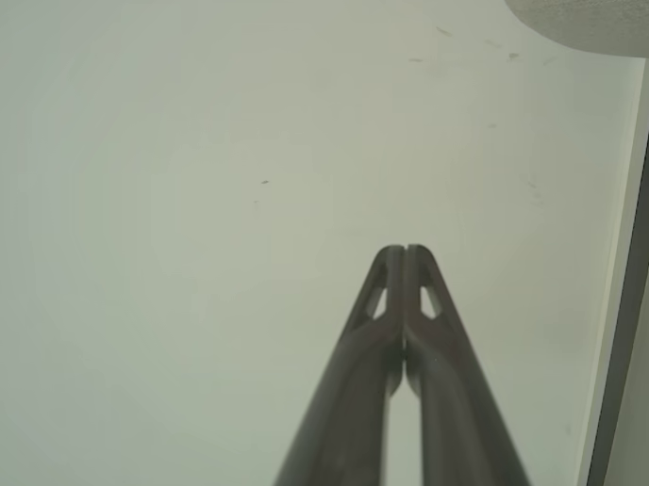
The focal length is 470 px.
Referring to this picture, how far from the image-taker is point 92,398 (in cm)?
83.5

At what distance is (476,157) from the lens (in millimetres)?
628

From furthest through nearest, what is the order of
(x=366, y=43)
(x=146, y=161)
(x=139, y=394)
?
(x=139, y=394), (x=146, y=161), (x=366, y=43)

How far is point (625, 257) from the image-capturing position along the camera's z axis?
0.664m

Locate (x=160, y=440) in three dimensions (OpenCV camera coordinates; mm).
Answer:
(-284, 348, 875)

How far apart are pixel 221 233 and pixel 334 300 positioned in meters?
0.195

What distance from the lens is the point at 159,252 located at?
72.2cm

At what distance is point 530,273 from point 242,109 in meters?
0.490

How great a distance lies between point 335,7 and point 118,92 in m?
0.289

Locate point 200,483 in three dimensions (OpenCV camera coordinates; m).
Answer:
(-0.231, 0.455, 0.920)

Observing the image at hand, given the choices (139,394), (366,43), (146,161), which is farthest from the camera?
(139,394)

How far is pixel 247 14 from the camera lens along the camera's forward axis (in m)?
0.580

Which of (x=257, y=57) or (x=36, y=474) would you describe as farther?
(x=36, y=474)

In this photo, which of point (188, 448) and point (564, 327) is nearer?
point (564, 327)

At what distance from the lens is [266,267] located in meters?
0.724

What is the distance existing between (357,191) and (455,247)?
0.571 feet

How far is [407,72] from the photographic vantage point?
1.938ft

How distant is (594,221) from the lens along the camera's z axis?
65.4 centimetres

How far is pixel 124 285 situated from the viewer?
2.445 feet

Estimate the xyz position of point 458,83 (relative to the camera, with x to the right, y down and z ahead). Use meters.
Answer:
(0.174, -0.213, 0.589)

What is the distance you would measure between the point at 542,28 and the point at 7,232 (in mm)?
722

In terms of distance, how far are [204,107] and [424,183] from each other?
0.305 meters

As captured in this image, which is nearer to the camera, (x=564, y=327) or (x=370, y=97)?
(x=370, y=97)
